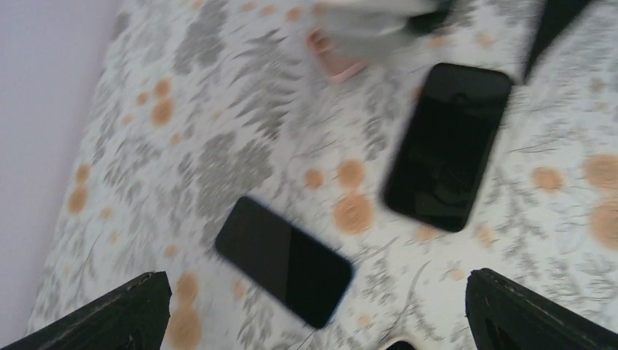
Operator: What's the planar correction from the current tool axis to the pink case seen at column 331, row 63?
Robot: 0.7 inches right, 1.3 inches up
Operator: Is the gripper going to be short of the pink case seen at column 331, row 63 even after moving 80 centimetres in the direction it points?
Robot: no
